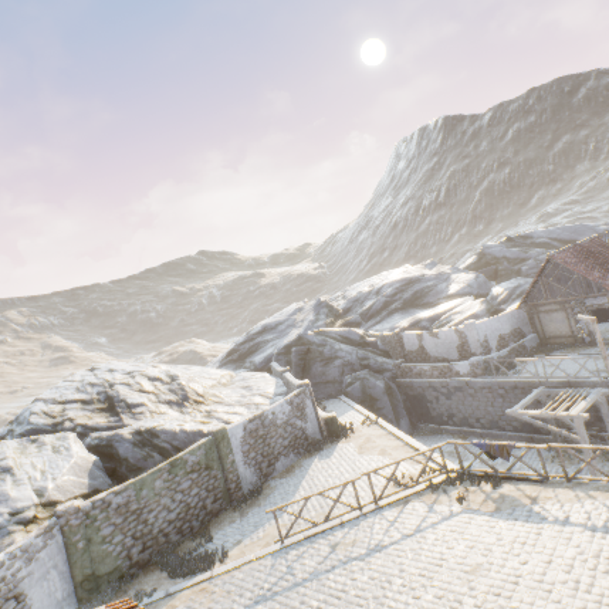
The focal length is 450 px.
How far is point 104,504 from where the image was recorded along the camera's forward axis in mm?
16878

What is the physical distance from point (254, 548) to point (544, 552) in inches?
359

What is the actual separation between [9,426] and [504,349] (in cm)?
2919

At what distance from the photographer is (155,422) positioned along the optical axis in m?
23.0

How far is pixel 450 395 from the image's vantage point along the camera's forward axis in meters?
29.8

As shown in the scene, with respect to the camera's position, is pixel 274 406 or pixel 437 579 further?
pixel 274 406

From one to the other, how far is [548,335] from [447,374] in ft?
23.2

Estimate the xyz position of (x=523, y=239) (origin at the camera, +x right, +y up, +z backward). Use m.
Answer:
(23.54, 7.17, -48.69)

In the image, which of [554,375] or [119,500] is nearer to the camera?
[119,500]

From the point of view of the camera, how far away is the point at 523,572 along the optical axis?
12.0 metres

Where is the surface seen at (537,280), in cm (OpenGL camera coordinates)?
(1486, 164, -2917)

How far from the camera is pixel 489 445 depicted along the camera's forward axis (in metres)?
16.6

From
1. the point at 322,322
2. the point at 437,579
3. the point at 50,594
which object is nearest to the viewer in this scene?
the point at 437,579

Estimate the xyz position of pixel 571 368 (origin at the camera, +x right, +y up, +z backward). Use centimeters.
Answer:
(1442, -334, -2528)

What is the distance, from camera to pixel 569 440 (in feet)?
78.9

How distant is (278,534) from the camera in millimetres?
16306

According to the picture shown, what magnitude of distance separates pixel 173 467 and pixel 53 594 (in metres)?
5.15

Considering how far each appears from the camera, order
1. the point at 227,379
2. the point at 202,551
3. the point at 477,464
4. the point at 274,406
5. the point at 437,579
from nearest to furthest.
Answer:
the point at 437,579
the point at 202,551
the point at 274,406
the point at 477,464
the point at 227,379

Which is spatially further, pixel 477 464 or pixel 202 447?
pixel 477 464

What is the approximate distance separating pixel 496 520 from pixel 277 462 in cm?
1089

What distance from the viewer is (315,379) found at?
34530 mm

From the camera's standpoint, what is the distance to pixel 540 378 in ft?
81.9

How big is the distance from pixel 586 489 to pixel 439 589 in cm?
584
